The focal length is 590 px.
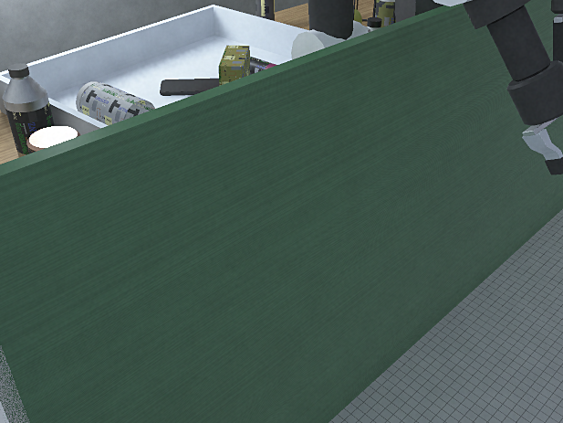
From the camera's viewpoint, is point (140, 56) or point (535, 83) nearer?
point (535, 83)

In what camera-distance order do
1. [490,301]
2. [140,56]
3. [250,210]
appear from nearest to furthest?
[250,210] → [140,56] → [490,301]

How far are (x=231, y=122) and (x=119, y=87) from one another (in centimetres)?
61.4

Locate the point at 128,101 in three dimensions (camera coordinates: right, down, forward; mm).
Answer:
(-264, -189, 1020)

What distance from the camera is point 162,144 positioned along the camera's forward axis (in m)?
0.665

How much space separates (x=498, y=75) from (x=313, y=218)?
0.565 metres

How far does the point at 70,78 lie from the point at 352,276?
2.330ft

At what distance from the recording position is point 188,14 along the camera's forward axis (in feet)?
4.696

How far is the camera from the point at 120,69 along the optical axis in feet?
4.357

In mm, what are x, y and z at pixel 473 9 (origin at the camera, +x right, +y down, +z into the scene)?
(213, -224, 656)

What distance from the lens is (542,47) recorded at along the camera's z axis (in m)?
0.660

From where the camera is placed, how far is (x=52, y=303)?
0.650m

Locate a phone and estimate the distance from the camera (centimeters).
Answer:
[187,86], 124.0 centimeters

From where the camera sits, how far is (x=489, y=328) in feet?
5.306

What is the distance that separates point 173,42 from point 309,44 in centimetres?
60.3

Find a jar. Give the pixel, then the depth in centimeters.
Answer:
(109, 103), 103.1 centimeters

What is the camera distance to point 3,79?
1100 mm

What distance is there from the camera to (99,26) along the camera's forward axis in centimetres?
170.2

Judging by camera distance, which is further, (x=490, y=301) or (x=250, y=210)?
(x=490, y=301)
